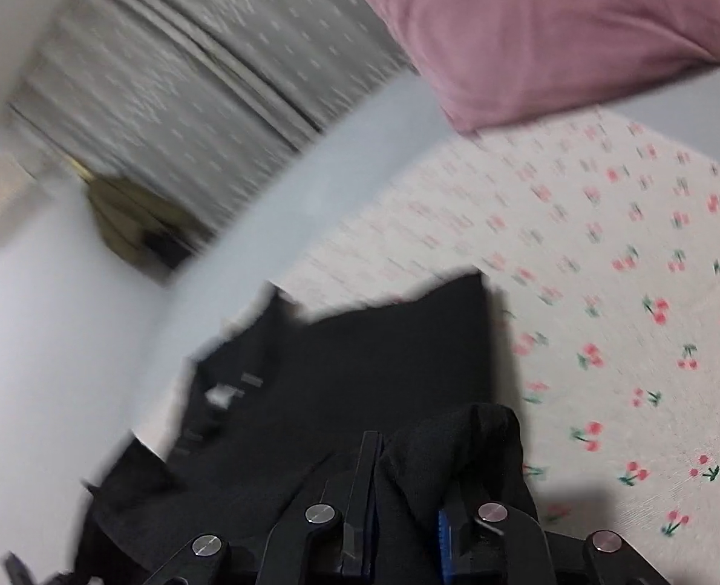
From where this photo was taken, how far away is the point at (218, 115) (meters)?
Maybe 2.025 meters.

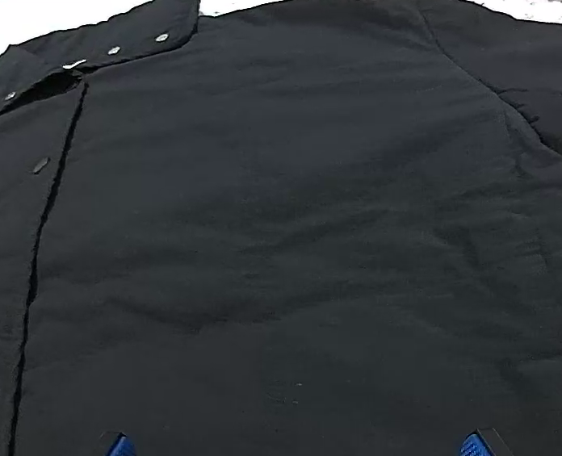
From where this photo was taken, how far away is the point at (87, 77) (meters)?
Maybe 0.333 meters.

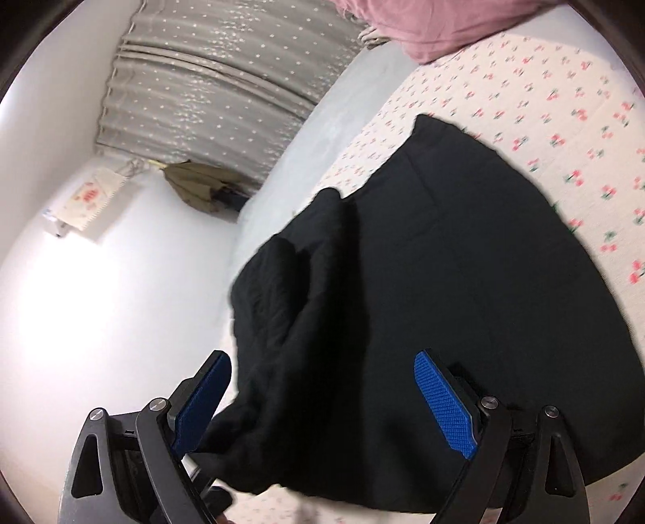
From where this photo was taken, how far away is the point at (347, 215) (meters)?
Maybe 0.302 meters.

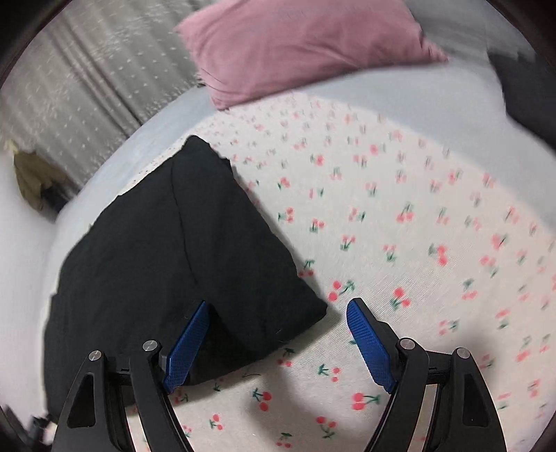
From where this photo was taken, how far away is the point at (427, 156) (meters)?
Maybe 0.165 meters.

